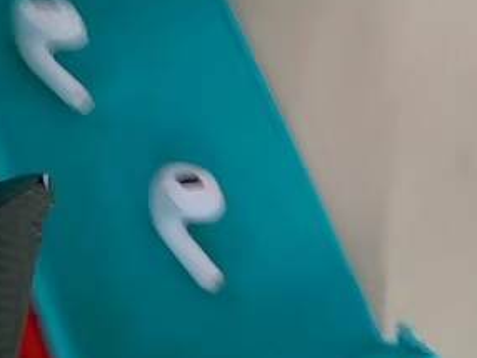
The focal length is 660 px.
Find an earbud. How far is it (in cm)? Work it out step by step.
Position in the image: (185, 192)
Opposite edges: (187, 164), (187, 270)
Size in the image = 270 - 164 = 106 px
Real size: about 3.4 cm
Depth = focal length * real size / size in the image = 660 * 3.4 / 106 = 21.2 cm
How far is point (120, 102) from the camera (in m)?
0.228
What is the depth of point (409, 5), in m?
0.262
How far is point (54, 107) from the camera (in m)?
0.221
